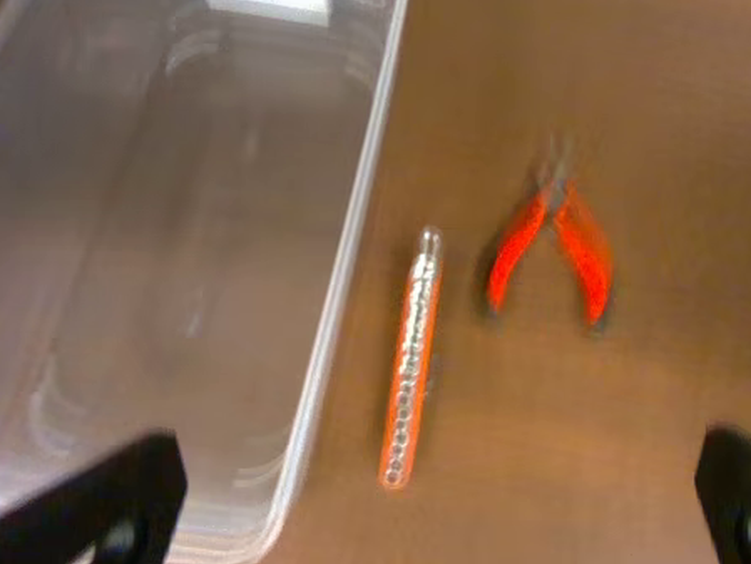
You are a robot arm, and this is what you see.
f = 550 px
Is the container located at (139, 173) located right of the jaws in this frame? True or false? False.
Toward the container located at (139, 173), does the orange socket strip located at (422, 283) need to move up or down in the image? Up.
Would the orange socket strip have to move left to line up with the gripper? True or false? False.
